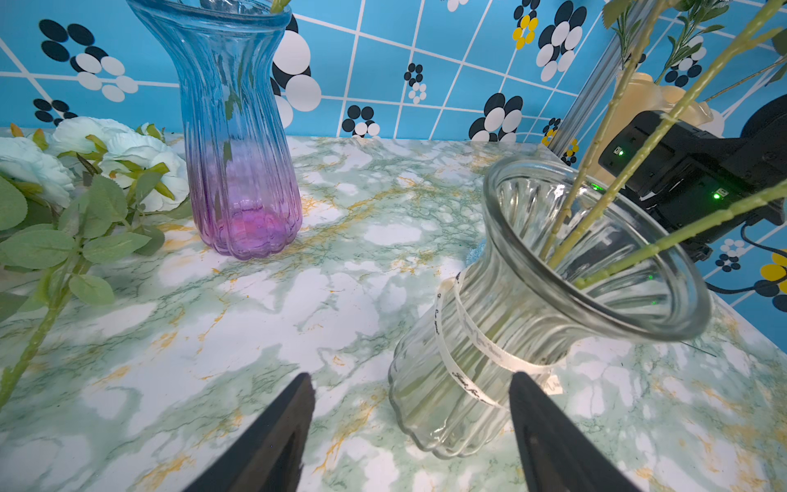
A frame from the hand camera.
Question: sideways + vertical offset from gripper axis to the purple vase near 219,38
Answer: Left 119 mm, then up 112 mm

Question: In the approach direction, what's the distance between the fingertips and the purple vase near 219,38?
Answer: 145 mm

